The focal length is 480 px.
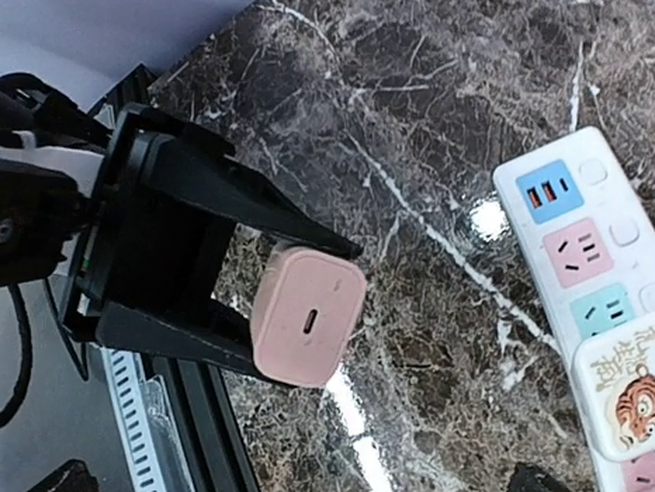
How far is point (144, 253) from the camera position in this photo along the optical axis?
0.178 meters

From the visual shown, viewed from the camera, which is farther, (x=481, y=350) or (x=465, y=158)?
(x=465, y=158)

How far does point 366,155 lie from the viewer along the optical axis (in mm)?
374

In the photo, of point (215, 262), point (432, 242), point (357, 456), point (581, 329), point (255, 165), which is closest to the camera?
point (215, 262)

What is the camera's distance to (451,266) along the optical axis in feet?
1.033

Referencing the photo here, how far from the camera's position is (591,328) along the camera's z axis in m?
0.235

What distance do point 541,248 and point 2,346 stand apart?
625 mm

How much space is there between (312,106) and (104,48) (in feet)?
1.087

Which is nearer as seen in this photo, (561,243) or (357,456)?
(561,243)

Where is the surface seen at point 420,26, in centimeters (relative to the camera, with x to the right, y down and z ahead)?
(8.5, -19.5, 39.4)

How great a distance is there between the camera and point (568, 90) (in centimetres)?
31.4

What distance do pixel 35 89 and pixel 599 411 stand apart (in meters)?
0.348

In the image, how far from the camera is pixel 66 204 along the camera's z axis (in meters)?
0.133

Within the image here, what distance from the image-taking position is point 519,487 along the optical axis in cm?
9.0

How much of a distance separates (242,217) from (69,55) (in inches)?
21.37

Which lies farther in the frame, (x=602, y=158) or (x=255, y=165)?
(x=255, y=165)

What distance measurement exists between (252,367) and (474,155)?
24.3 cm

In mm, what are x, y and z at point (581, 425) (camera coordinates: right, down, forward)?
(151, 104, 244)

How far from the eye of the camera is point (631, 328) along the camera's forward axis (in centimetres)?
17.7

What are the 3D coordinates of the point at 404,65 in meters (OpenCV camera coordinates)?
(0.066, -0.153, 0.387)

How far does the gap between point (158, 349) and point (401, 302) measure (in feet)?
0.637

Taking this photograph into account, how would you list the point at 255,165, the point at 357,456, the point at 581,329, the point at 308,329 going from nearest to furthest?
the point at 308,329 < the point at 581,329 < the point at 357,456 < the point at 255,165

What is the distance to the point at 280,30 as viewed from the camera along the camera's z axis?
47.7 cm
